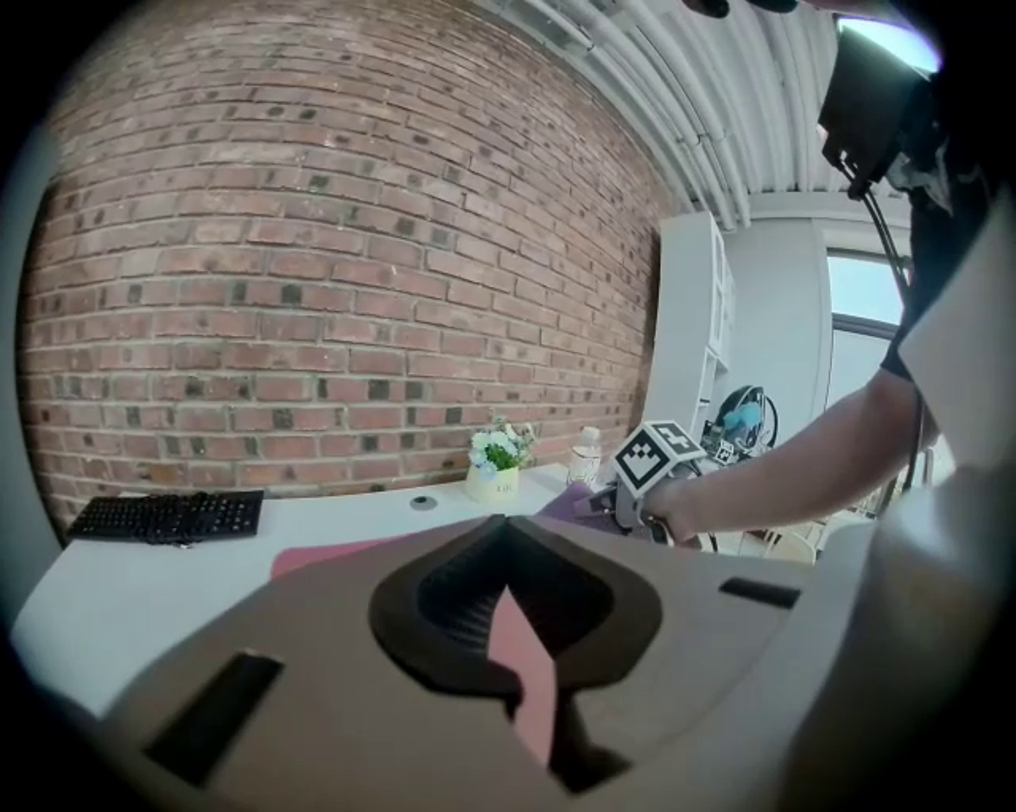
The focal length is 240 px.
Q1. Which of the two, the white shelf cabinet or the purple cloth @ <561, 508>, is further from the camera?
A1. the white shelf cabinet

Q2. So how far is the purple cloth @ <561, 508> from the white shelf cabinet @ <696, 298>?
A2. 43.0 in

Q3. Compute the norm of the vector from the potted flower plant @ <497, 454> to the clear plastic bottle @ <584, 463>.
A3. 8.6 in

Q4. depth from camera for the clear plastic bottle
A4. 21.4 in

